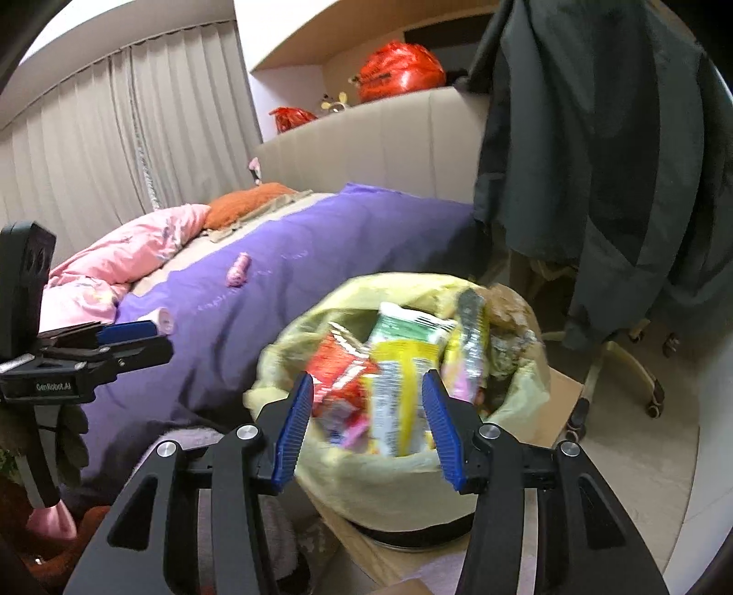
Which is farther from the spot the photo was taken from, pixel (463,351) or pixel (263,213)?
A) pixel (263,213)
B) pixel (463,351)
Answer:
A
Which of pixel (434,166) and pixel (462,435) is at the front, depth-wise?
A) pixel (462,435)
B) pixel (434,166)
Answer:
A
farther from camera: pixel (392,459) than pixel (589,165)?
A) Yes
B) No
Answer:
B
Estimate the distance from the camera to pixel (361,109).
A) 79.3 inches
B) 31.8 inches
C) 125.2 inches
D) 50.2 inches
Answer:
B
How far off is pixel (392,459) from pixel (263,213)?
A) 84.5 inches
B) 42.9 inches
Answer:
B
